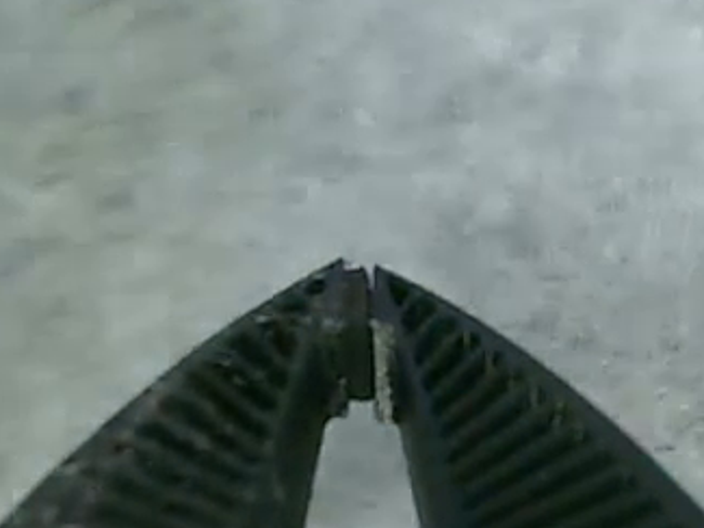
Of pixel (178, 429) and pixel (696, 31), the shallower in depth is pixel (178, 429).
The camera is separated from pixel (206, 210) by 15.2 centimetres.
The estimated depth of pixel (191, 139) from the camera is 15.0 centimetres.
Pixel (55, 412) lies at roughly 15.8 centimetres from the camera.
The camera sees pixel (222, 141) at a depth of 15.0 centimetres.
